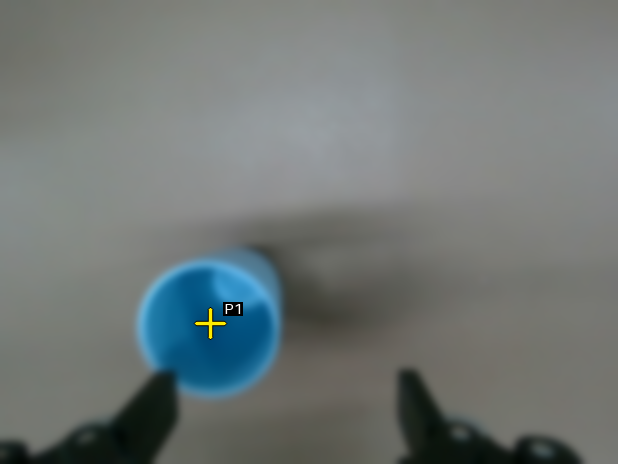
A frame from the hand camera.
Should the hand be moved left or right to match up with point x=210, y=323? left
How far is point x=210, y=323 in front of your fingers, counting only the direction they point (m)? 0.131 meters
